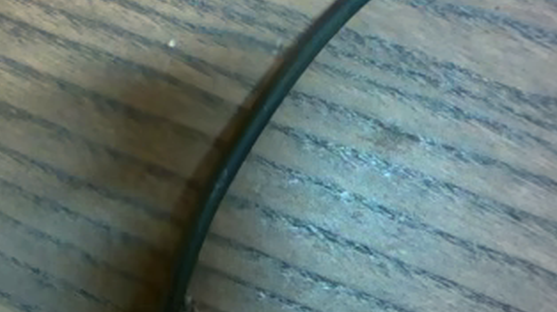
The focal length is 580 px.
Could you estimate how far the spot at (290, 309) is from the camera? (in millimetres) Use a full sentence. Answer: The picture puts the spot at (290, 309) at a depth of 102mm.
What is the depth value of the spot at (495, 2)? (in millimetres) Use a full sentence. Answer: The distance from the camera to the spot at (495, 2) is 112mm.
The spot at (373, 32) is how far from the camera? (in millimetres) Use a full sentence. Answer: The range from the camera to the spot at (373, 32) is 108mm.
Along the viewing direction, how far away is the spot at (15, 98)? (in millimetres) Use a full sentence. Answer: The spot at (15, 98) has a depth from the camera of 98mm.
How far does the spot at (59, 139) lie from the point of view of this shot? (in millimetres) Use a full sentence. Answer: The picture puts the spot at (59, 139) at a depth of 99mm.
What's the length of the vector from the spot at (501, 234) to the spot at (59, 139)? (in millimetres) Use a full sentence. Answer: In the real scene, the spot at (501, 234) and the spot at (59, 139) are separated by 79mm, point to point.
